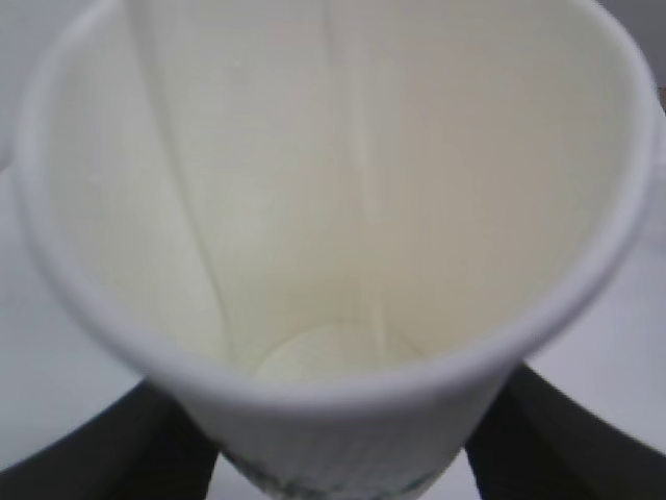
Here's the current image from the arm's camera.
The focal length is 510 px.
[request] Any idea how far the spot at (129,384) is from the spot at (631,425) (centimeters)? Roughly is fine.
[reply] approx. 27 cm
[request] How far apart are the spot at (657,316) and the spot at (32,424) in real space, point to point (centimeters)? Roughly is fine.
[reply] approx. 37 cm
[request] Compute the depth of the spot at (85,410) in camera coordinates. Measure in centimeters. Roughly is fine.
[reply] approx. 28 cm
[request] How long would a straight line from the spot at (53,392) to the spot at (641,391) be (centimeters)? Roughly is fine.
[reply] approx. 33 cm
[request] How far back from the lens is the spot at (657,316) (centimeters)? Roughly is fine.
[reply] approx. 32 cm
[request] how far away is the spot at (53,392) from the camera in this shot
Measure in centimeters. Roughly is fine.
[reply] approx. 29 cm
[request] Tell me the distance from the viewpoint to the spot at (129,384). Measure in centimeters. Roughly is fine.
[reply] approx. 29 cm
